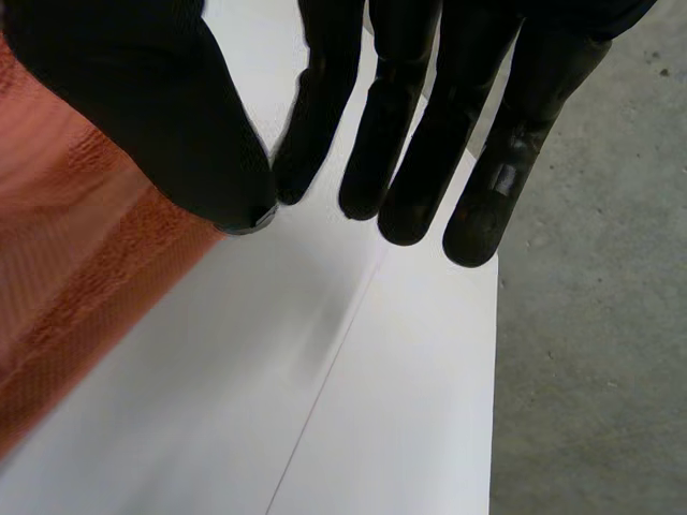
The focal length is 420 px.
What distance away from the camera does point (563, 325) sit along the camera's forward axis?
66.5 centimetres

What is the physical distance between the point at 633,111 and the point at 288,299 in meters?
0.485

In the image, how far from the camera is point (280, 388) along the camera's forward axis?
0.601 ft

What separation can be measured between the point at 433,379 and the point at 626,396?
63.7 centimetres

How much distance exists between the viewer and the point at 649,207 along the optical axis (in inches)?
20.76

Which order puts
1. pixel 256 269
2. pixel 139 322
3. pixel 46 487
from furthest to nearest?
pixel 256 269, pixel 139 322, pixel 46 487

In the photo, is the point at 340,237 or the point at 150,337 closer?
the point at 150,337

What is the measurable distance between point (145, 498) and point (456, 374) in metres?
0.201

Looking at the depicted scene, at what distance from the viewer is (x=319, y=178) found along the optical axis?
10.91 inches

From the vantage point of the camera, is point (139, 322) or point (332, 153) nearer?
point (139, 322)

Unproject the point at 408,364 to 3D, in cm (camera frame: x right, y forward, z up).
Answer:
(4.0, 24.9, -6.5)

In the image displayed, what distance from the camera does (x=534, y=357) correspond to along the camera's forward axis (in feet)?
2.364

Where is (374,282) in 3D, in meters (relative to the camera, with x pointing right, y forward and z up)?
(0.021, 0.264, -0.018)

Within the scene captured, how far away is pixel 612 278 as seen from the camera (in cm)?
59.6

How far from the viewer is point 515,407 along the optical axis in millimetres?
801

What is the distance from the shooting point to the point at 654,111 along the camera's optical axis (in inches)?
18.51

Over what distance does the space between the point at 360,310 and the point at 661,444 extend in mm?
802
